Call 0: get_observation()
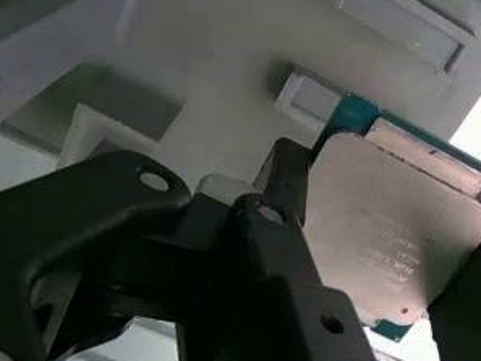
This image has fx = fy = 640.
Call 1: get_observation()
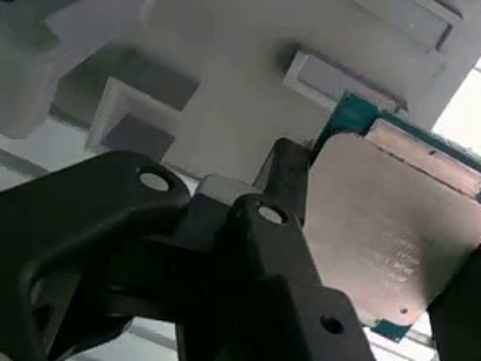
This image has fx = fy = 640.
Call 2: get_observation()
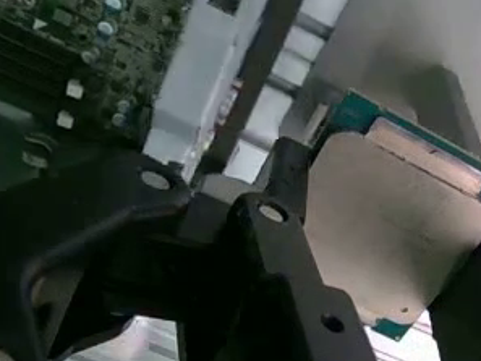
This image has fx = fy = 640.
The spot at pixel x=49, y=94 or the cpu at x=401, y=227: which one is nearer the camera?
the cpu at x=401, y=227
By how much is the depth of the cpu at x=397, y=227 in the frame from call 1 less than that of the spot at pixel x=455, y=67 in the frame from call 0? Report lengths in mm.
114 millimetres
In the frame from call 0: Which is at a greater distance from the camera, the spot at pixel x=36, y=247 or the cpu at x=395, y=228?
the cpu at x=395, y=228
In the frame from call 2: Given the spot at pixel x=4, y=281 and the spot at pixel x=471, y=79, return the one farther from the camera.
the spot at pixel x=471, y=79
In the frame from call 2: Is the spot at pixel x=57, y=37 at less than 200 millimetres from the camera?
nope
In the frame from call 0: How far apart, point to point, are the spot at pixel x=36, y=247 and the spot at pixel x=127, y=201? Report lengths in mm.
20 millimetres
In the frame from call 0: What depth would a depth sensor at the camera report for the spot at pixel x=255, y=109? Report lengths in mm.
285 millimetres
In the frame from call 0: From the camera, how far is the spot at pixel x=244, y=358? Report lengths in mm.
90 millimetres
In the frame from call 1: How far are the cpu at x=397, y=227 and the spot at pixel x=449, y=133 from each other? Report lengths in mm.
188 millimetres
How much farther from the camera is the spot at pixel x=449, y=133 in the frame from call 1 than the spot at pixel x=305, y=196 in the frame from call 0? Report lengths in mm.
186 millimetres
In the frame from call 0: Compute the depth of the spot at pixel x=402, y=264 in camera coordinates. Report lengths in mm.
148 millimetres
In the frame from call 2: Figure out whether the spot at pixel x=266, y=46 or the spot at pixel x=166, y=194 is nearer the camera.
the spot at pixel x=166, y=194
